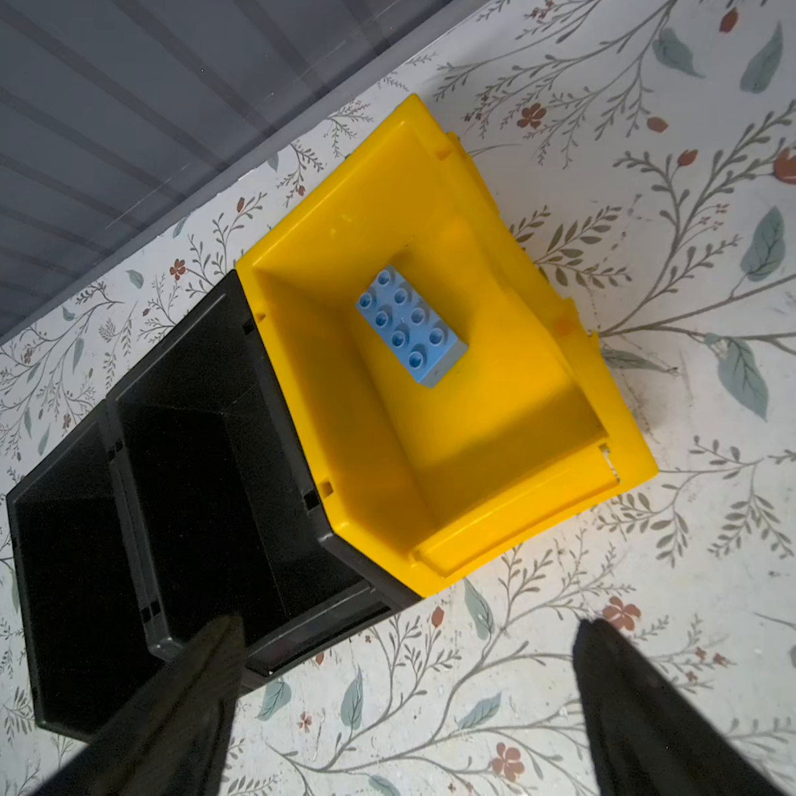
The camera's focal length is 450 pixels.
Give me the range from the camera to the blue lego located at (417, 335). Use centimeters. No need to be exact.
Approximately 24 centimeters.

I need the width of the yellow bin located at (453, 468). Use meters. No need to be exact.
It's about 0.12 meters across.

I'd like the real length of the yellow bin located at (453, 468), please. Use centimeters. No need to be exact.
About 18 centimeters, I think.

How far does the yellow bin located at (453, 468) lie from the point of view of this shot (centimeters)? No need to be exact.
25 centimeters from the camera.

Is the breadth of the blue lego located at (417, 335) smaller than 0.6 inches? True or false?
False

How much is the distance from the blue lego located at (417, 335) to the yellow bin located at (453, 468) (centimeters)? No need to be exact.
About 7 centimeters.

